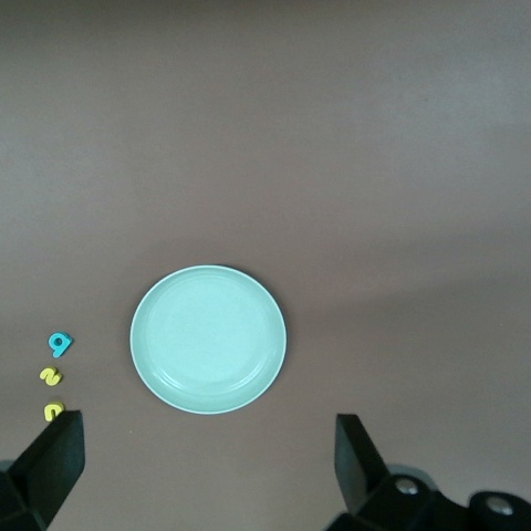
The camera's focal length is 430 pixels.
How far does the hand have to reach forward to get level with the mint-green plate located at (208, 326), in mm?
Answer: 395
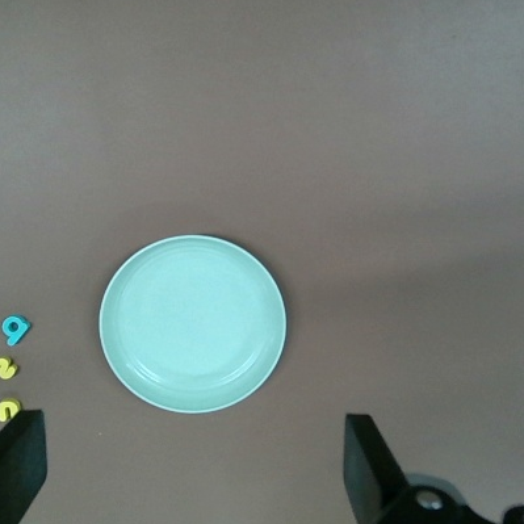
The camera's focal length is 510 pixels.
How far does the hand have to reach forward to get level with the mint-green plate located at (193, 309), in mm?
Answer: 391
